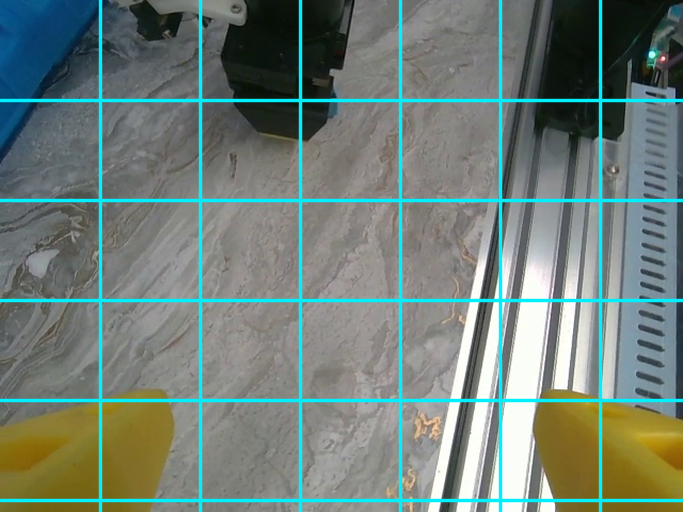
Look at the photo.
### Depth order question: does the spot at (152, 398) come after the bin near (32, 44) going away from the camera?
no

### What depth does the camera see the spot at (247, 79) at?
0.243 m

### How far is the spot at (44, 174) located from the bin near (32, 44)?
0.092 m

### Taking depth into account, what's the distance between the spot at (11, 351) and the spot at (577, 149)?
0.440 m

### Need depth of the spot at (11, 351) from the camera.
0.264 m

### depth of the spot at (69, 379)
0.260 m

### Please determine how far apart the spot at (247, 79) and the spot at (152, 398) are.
0.207 m

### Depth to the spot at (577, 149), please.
0.344 m

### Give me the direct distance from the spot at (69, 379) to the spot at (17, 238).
0.112 m

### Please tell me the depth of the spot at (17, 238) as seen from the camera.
0.292 m

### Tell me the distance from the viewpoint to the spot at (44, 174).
0.311 m

